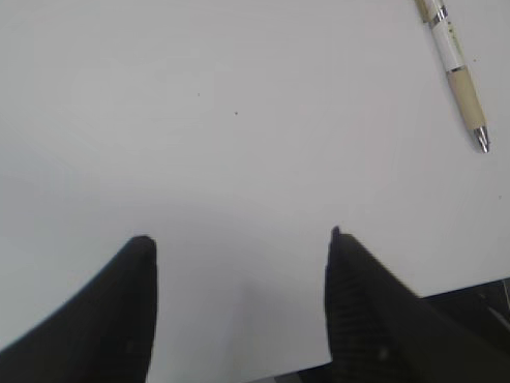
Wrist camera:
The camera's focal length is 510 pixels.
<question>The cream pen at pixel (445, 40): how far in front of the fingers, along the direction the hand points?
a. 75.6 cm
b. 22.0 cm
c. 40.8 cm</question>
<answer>b. 22.0 cm</answer>
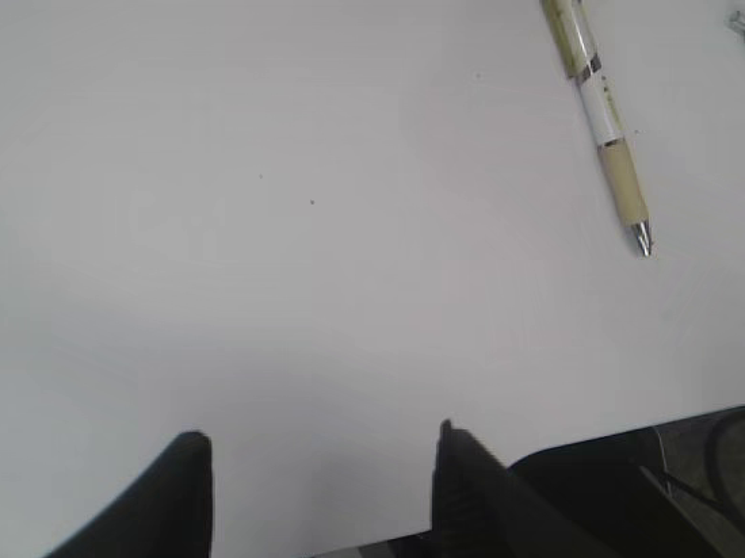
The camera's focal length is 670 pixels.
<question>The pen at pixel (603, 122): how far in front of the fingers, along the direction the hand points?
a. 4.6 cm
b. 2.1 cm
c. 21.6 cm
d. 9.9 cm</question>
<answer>c. 21.6 cm</answer>
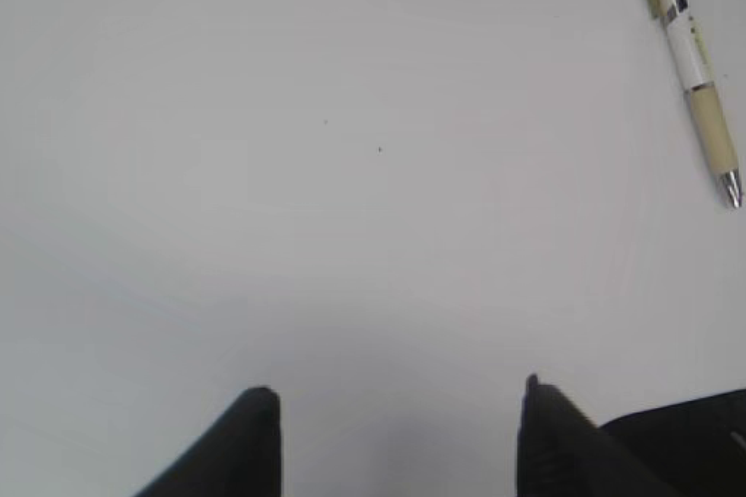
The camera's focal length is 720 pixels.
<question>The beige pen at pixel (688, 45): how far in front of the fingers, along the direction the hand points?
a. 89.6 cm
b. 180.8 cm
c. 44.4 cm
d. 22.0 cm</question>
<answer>d. 22.0 cm</answer>
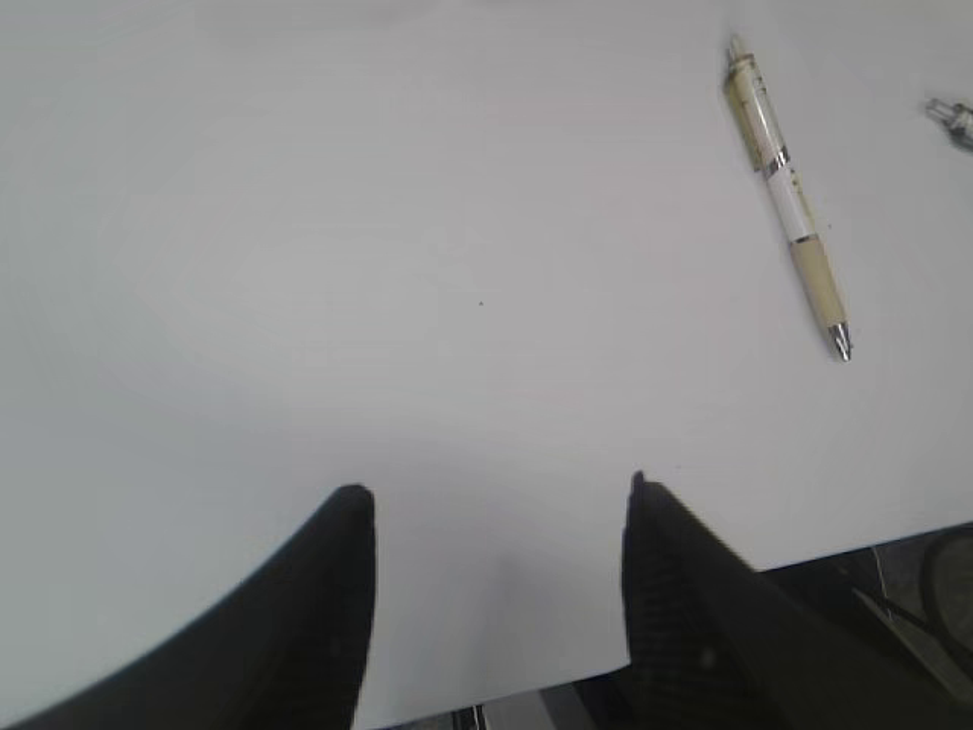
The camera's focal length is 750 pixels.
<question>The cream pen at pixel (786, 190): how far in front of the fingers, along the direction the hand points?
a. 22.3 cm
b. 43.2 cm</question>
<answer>a. 22.3 cm</answer>
